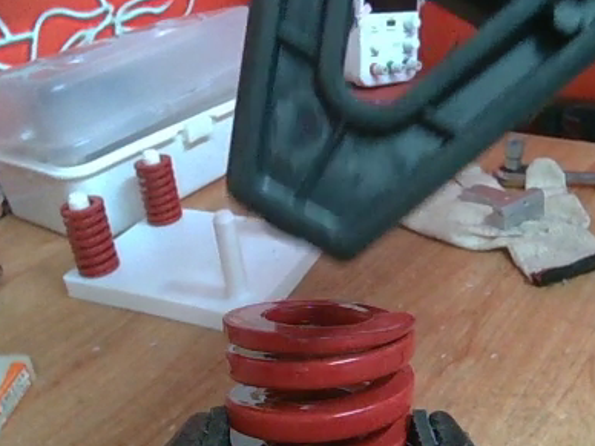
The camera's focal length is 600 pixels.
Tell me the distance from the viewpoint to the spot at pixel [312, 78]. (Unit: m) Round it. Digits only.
0.07
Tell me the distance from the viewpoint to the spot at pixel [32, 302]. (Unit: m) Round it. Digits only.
0.44
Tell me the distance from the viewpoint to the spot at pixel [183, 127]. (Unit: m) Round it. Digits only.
0.54
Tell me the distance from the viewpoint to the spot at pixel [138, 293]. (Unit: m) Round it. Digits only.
0.41
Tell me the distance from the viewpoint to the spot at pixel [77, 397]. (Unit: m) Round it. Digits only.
0.34
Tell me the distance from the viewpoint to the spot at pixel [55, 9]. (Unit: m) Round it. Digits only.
0.63
